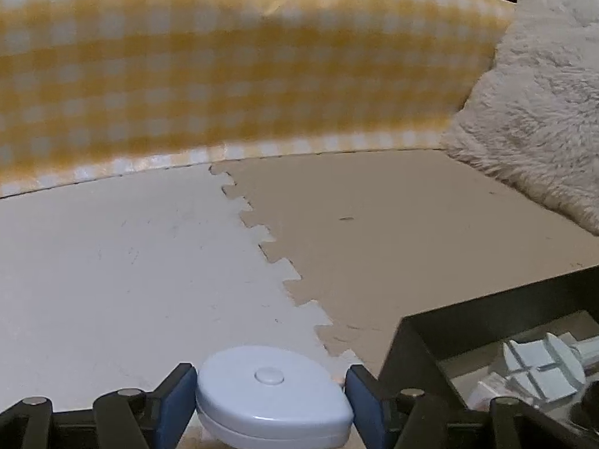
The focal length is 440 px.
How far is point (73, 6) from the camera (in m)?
0.27
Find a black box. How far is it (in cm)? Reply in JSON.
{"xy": [412, 360], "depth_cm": 17.7}
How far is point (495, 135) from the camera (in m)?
0.47
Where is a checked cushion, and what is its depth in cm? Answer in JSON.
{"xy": [156, 70], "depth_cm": 34.2}
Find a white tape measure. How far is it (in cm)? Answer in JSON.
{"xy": [273, 409], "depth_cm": 12.9}
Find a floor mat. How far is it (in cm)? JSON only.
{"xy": [86, 290], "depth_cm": 27.8}
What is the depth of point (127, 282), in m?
0.29
